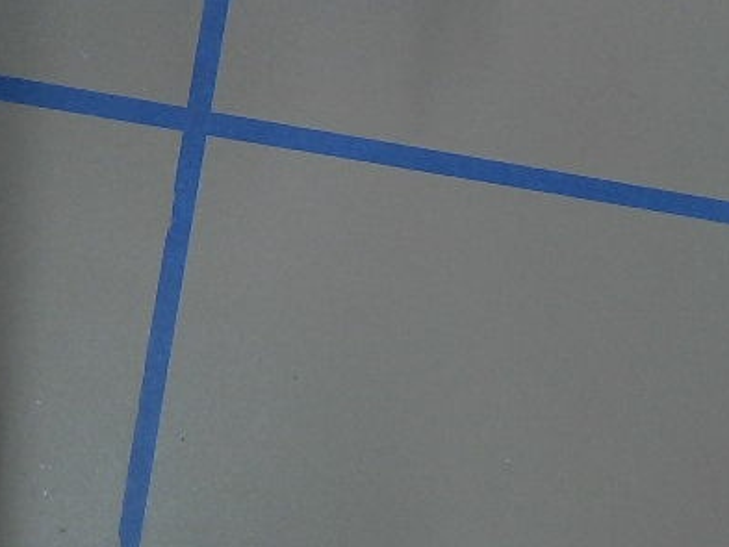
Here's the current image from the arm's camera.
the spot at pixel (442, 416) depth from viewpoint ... 39.2cm
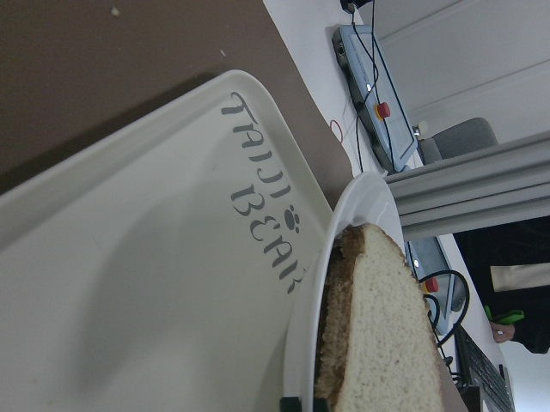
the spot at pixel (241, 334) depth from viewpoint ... 22.2cm
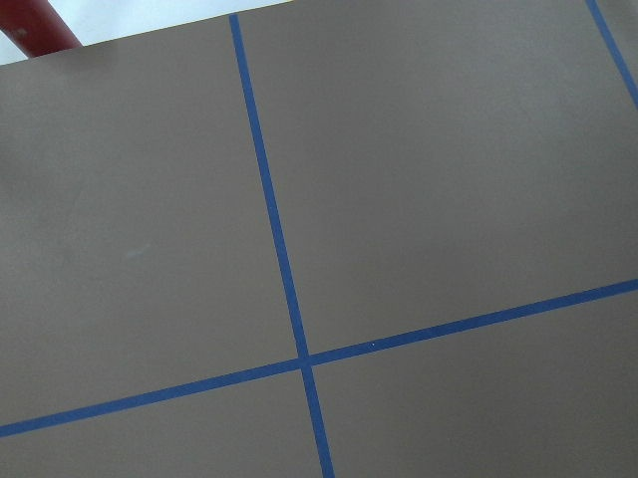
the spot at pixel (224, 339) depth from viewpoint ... 44.5cm
